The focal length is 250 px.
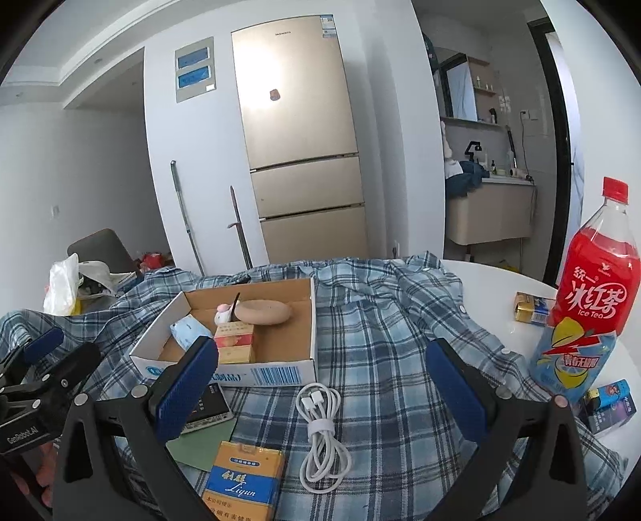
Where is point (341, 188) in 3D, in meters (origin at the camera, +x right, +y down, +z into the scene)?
(0.102, -0.374, 1.126)

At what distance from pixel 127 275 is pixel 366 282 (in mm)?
629

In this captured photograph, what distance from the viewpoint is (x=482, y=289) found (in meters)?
0.352

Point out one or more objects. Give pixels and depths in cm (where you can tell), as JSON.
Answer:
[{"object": "white table", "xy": [517, 280], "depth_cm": 35.2}, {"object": "coiled white cable", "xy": [323, 432]}, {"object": "red ice tea bottle", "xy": [588, 296]}, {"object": "yellow pack", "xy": [242, 476]}]

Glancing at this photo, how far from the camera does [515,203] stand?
1.185 meters

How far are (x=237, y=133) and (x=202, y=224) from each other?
0.711m

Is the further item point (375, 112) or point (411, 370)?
point (375, 112)

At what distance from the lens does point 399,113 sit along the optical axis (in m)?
1.045

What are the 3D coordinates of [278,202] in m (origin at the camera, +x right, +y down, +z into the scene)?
(-0.199, -0.312, 1.148)

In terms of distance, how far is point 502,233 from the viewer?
129.3cm

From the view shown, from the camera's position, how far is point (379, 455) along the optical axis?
156 millimetres

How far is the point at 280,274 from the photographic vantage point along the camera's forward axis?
1.515 feet

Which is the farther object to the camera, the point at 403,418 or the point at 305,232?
the point at 305,232

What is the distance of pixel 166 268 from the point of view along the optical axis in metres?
0.515

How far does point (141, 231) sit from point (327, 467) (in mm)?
3561

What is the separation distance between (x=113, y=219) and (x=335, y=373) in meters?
3.240

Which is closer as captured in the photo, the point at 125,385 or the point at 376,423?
the point at 376,423

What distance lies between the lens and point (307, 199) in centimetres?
114.4
